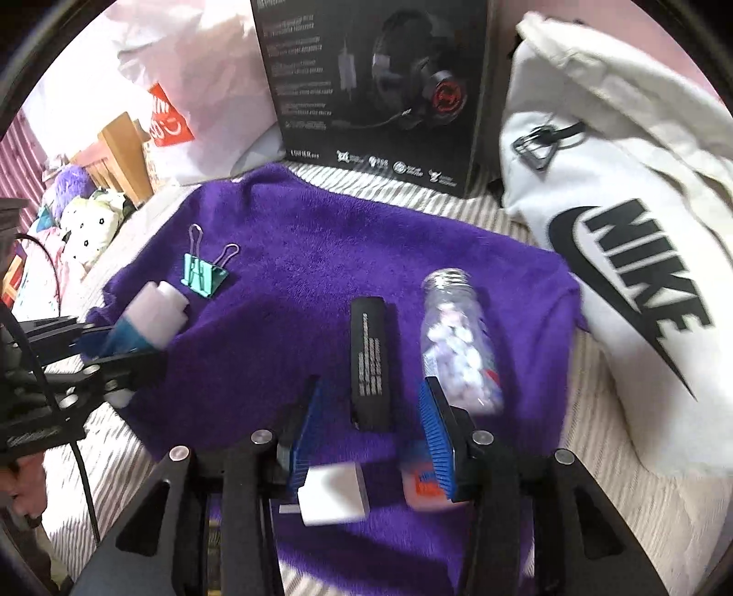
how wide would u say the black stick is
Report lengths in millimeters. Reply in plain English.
My estimate is 21 millimeters.
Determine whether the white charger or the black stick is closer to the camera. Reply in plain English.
Going with the white charger.
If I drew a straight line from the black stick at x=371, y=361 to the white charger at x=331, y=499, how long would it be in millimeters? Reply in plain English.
Around 75 millimeters, point to point.
